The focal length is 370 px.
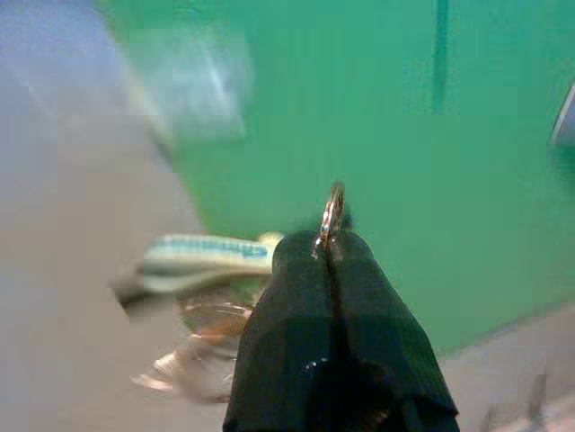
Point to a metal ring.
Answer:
[331,214]

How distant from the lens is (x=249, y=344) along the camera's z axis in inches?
2.51

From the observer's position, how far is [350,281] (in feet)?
0.231

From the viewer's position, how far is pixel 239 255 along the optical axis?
0.111m

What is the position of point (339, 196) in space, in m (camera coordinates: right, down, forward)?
(0.015, -0.006, 0.116)

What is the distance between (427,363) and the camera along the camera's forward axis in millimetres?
61

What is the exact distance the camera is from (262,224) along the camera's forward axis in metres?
0.113

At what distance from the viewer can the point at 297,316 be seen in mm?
63

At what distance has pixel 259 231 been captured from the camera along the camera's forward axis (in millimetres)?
114

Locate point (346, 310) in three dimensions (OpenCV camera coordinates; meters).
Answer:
(0.010, 0.017, 0.064)

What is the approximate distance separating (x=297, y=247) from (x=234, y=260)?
0.023m

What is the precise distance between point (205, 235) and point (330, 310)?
0.188 feet

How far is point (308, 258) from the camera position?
87 millimetres
